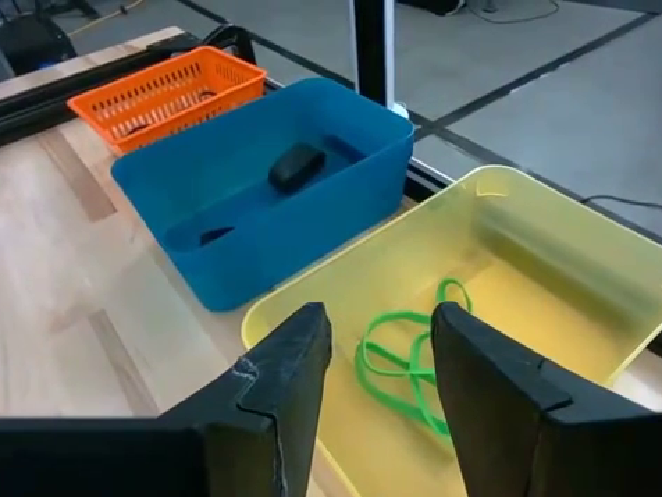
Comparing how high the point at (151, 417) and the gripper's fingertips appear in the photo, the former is lower.
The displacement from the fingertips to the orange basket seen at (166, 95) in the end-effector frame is 194 millimeters to the left, 38 millimeters up and 390 millimeters forward.
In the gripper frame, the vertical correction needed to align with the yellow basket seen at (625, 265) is 36 millimeters down.
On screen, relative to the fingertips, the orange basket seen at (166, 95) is higher.
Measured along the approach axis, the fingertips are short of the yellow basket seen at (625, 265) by 119 millimeters.
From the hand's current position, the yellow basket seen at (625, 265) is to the right.
